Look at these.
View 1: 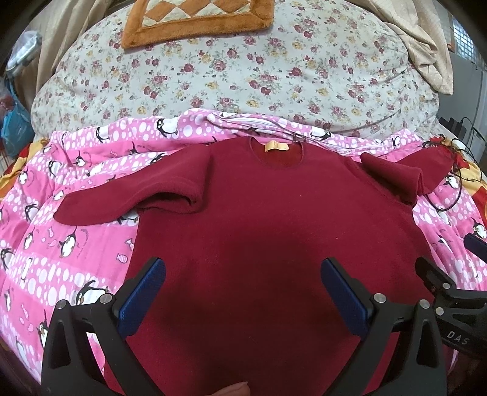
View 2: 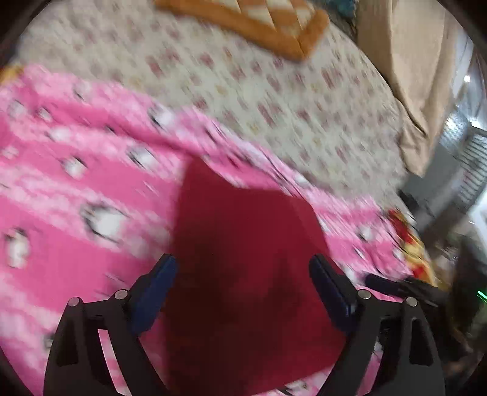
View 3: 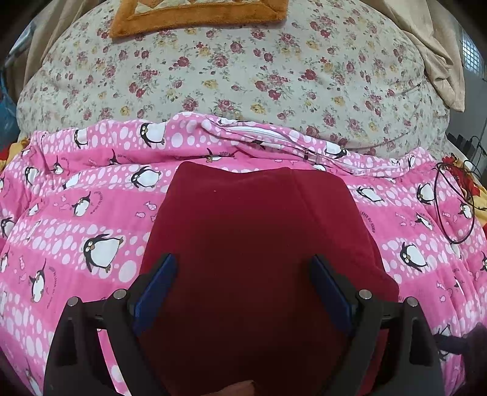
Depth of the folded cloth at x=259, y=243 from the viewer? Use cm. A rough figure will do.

13 centimeters.

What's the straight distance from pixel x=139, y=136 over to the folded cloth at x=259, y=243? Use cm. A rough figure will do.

27 centimeters.

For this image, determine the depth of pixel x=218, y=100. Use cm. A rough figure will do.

29 centimeters.

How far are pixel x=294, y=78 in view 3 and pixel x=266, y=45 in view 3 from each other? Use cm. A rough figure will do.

9 centimeters.

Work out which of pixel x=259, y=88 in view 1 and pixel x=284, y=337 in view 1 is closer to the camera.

Pixel x=284, y=337 in view 1.

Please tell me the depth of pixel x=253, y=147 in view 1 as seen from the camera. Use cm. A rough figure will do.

34 centimeters.

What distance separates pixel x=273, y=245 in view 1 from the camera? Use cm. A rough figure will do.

18 centimeters.

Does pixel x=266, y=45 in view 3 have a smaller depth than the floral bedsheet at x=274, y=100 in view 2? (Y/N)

Y.

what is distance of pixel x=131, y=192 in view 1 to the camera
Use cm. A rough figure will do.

21 centimeters.

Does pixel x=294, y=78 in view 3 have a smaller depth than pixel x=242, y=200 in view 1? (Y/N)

N.

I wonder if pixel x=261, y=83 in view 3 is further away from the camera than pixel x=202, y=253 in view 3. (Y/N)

Y.

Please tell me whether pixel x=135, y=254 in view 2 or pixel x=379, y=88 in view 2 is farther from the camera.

Pixel x=379, y=88 in view 2.

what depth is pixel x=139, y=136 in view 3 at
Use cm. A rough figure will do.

26 centimeters.

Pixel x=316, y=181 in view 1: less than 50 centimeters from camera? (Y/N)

Y.

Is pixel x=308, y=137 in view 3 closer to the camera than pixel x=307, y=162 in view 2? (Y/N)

Y.

